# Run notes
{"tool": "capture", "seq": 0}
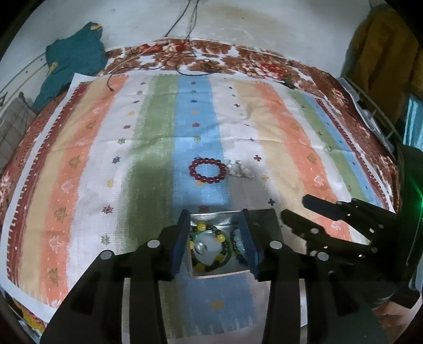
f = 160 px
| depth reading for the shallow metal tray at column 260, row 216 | 26 centimeters |
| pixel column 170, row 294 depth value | 20 centimeters |
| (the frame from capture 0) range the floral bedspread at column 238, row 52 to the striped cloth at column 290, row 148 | 69 centimeters |
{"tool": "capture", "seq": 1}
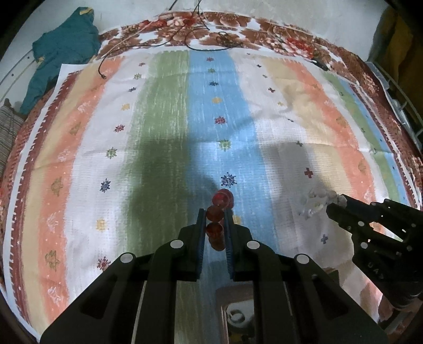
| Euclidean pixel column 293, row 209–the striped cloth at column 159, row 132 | 25 centimeters |
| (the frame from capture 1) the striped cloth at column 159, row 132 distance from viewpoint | 26 centimeters |
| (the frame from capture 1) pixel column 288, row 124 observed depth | 29 centimeters |
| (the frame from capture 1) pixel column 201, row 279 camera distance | 17 centimeters |
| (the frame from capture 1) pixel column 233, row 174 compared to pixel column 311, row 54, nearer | pixel column 233, row 174 |
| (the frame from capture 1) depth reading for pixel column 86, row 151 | 23 centimeters |
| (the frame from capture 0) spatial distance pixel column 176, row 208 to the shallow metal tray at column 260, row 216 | 15 centimeters |
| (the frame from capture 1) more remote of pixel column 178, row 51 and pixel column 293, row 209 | pixel column 178, row 51 |
